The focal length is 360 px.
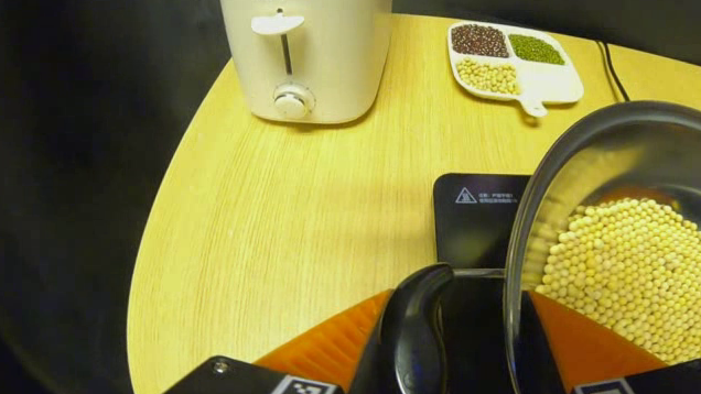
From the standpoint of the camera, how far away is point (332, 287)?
243mm

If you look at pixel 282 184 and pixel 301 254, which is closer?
pixel 301 254

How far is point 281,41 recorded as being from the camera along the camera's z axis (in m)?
0.226

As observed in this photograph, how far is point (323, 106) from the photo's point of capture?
28.9 cm

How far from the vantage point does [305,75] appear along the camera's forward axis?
0.842ft

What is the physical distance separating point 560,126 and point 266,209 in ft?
0.973

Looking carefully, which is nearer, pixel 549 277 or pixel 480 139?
pixel 549 277

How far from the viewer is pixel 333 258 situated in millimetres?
255

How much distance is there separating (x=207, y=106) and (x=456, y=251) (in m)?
0.296

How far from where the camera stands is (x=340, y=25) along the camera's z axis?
0.213m

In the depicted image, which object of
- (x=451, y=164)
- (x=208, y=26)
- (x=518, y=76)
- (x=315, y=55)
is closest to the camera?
(x=315, y=55)

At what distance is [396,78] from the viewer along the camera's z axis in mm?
350

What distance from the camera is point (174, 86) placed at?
537 millimetres

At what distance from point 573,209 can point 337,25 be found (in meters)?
0.205

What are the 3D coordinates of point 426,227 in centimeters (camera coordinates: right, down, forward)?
(5.6, 2.7, 26.2)

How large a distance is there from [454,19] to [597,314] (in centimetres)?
44.6

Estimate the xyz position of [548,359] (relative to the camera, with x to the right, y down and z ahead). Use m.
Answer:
(0.053, 0.058, 0.083)
